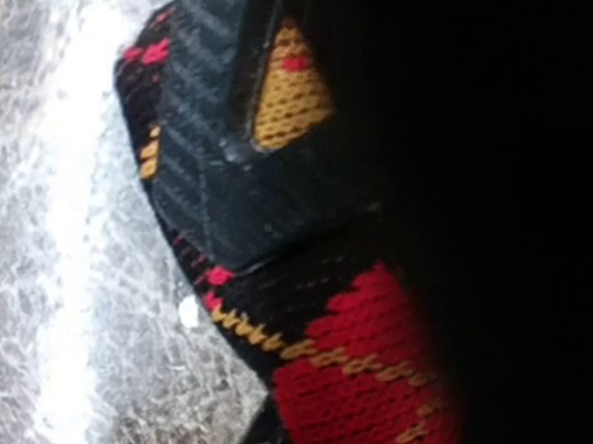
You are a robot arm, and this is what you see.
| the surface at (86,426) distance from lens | 90 mm |
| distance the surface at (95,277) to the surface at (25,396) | 25 mm |
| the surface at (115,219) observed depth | 91 mm |
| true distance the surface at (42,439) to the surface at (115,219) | 41 mm |
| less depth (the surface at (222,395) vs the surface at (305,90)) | the surface at (305,90) |
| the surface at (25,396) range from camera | 89 mm |
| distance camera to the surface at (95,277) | 90 mm |
